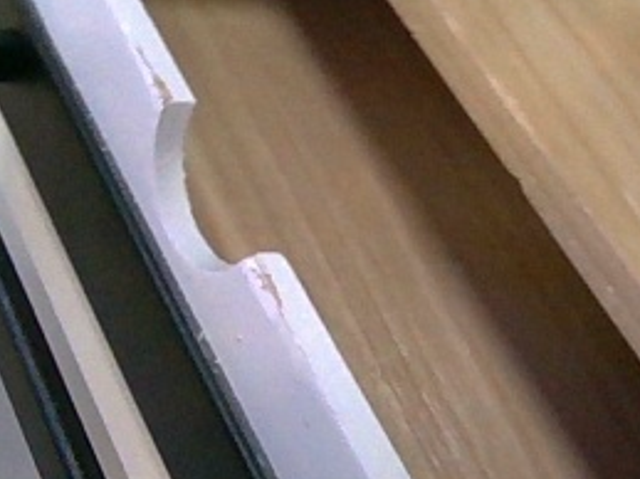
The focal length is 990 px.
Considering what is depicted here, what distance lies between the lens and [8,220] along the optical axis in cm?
23.4

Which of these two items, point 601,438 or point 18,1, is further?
point 601,438

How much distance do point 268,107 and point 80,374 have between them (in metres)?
0.147

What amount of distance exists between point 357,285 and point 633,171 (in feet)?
0.292

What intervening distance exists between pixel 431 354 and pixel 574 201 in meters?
0.080

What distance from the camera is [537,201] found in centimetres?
24.3

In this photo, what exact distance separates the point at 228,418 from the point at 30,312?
4.5 cm

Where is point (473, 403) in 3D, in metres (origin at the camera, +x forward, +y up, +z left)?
(0.290, -0.049, -0.046)

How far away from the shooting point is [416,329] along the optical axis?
300 mm

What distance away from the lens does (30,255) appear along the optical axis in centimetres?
23.0

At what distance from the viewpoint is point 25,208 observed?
233 millimetres

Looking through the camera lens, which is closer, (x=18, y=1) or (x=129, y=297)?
(x=129, y=297)

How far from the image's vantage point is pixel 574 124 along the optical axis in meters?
0.260

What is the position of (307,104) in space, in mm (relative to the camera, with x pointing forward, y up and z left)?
(347, 47, 4)

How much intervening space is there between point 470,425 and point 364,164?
103 mm

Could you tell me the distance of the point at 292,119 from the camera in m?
0.339

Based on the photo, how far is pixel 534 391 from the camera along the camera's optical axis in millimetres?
305

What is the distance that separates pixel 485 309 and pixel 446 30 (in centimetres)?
10.0

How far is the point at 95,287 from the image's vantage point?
215 mm

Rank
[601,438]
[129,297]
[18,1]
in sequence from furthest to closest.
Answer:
[601,438], [18,1], [129,297]

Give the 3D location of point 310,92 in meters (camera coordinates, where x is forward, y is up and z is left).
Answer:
(0.352, 0.051, 0.003)

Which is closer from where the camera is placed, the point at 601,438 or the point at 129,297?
the point at 129,297

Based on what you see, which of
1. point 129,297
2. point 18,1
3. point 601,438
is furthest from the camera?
point 601,438
